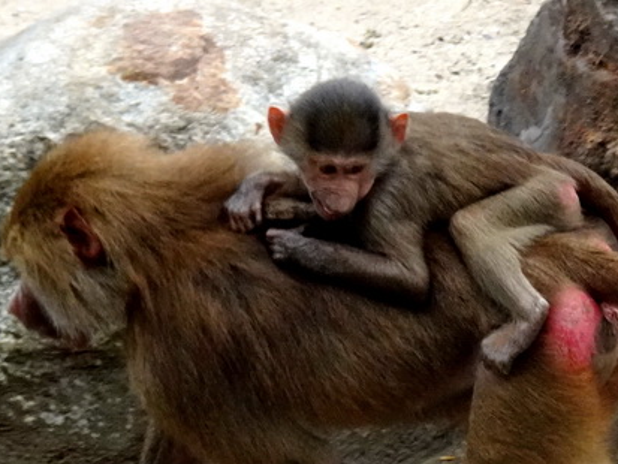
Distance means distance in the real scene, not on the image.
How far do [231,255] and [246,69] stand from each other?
5.11 ft

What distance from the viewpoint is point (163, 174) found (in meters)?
4.50

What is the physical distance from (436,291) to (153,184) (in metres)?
0.85

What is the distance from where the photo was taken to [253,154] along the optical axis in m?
4.67

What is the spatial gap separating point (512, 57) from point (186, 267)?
2.41 m

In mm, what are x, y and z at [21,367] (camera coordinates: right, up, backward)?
(-1003, -474, -5476)

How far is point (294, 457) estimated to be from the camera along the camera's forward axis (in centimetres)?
443

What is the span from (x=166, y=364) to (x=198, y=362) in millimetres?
94

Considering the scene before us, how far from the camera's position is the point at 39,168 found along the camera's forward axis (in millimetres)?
4476

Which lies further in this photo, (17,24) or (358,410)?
(17,24)

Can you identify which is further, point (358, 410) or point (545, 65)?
point (545, 65)

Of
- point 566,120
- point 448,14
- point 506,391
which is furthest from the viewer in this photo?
point 448,14

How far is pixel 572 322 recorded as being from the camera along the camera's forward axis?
13.4 ft

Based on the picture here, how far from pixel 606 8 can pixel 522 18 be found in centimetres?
220

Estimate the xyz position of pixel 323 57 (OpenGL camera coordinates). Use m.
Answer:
(0.06, 0.67, -6.05)

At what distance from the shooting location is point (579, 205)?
440 centimetres

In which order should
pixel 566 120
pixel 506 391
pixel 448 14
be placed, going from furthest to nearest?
pixel 448 14 → pixel 566 120 → pixel 506 391

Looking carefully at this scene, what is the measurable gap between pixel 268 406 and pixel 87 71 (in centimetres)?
178

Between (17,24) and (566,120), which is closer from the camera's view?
(566,120)

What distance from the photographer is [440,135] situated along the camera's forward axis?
14.7 ft

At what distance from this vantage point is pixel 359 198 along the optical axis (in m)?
4.37

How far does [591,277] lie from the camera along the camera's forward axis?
417 cm

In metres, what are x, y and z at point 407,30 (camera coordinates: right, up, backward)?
(0.47, 0.96, -7.54)
